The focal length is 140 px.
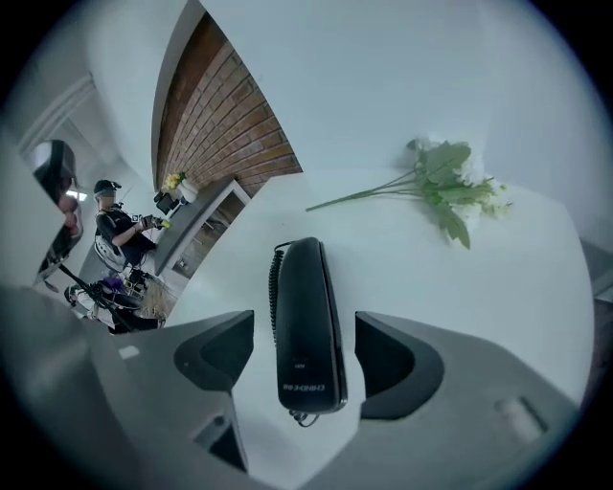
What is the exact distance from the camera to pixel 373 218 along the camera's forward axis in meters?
0.242

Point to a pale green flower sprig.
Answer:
[445,187]

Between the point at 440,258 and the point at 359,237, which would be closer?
the point at 440,258

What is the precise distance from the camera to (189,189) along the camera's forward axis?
0.954 meters

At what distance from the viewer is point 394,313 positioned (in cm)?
15.3

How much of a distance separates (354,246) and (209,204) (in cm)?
90.6

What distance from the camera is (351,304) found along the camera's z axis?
0.592 feet

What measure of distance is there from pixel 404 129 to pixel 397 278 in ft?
0.823

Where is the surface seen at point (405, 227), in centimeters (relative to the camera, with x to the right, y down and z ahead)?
(15.9, -3.0, 20.5)

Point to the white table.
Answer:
(479,287)

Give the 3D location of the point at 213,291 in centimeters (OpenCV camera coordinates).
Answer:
(-21.3, 10.3, 28.9)

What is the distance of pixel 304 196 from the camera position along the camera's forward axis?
0.357m

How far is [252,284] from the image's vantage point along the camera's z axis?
255 millimetres

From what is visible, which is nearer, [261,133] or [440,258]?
[440,258]

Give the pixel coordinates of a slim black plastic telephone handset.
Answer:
(306, 325)

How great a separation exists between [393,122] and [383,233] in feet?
0.659

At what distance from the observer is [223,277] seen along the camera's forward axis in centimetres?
29.8

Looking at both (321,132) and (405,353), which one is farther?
(321,132)

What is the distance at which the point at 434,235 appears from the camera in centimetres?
17.6

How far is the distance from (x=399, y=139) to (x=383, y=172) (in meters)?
0.084
